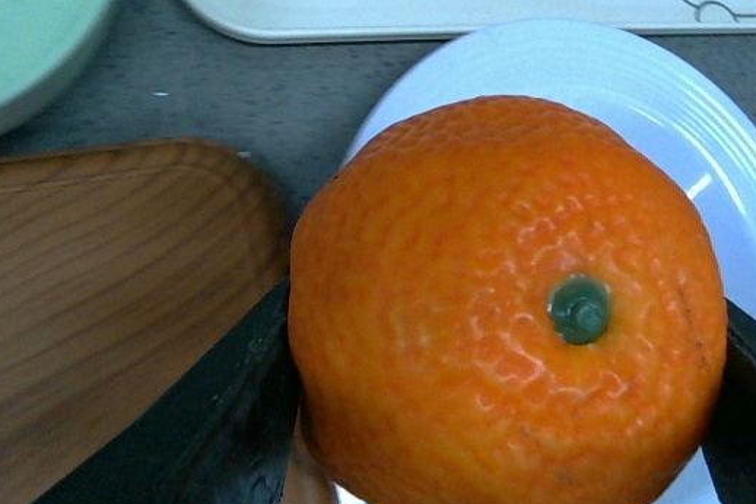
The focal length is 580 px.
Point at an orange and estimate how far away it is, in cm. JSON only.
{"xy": [456, 412], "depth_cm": 6.9}
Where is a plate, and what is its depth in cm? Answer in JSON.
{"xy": [599, 69], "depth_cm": 24.3}
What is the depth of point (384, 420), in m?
0.07
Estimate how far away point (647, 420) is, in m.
0.07
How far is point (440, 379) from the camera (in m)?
0.07
